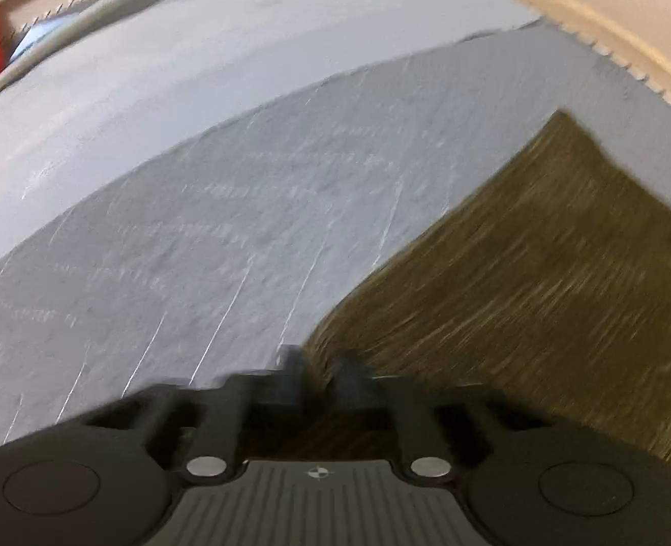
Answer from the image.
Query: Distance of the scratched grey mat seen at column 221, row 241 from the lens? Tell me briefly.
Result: Estimated at 7.8 inches.
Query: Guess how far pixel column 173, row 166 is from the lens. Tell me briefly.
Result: About 9.1 inches.
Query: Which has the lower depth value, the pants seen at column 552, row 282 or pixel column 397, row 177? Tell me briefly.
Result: Going with the pants seen at column 552, row 282.
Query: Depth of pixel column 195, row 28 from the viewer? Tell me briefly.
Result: Estimated at 13.4 inches.
